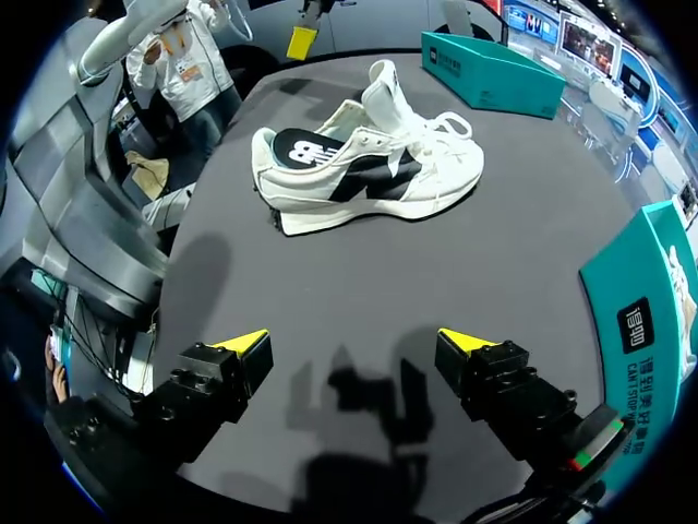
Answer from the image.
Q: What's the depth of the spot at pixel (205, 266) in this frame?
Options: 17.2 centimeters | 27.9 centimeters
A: 27.9 centimeters
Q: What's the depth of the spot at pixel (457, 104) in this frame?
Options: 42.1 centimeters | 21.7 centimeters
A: 42.1 centimeters
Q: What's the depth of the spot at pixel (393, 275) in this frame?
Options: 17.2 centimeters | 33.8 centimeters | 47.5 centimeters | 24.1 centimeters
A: 24.1 centimeters
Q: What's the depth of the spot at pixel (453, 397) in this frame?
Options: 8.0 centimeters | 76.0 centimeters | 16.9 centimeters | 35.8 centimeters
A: 16.9 centimeters
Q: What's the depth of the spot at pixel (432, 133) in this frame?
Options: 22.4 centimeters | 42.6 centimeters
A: 22.4 centimeters
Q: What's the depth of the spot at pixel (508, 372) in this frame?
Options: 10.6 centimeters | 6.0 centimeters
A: 6.0 centimeters
